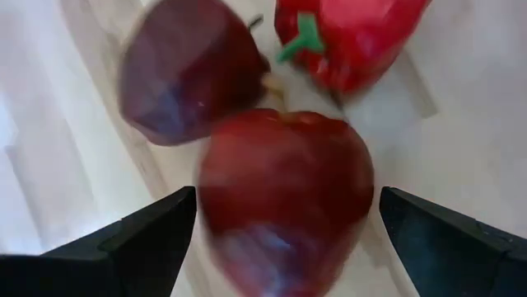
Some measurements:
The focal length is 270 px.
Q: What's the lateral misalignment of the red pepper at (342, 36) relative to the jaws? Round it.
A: 2 cm right
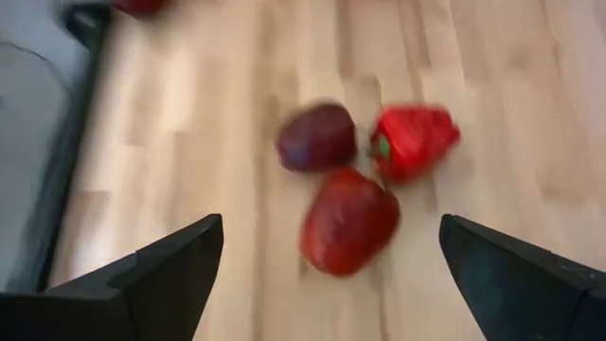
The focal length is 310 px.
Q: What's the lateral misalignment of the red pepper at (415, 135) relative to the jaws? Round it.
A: 8 cm right
